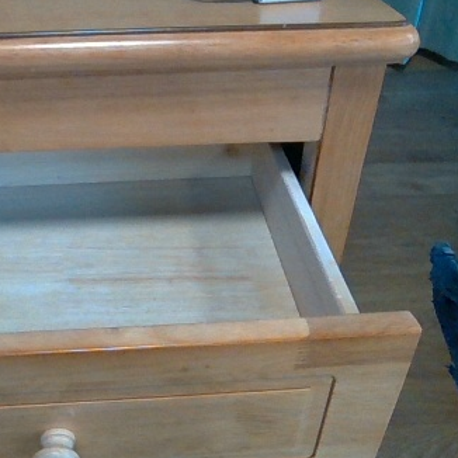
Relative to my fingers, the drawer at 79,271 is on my left.
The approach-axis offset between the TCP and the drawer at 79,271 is 27 centimetres.
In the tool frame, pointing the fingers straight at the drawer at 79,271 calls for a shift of 7 centimetres to the left and 24 centimetres down.
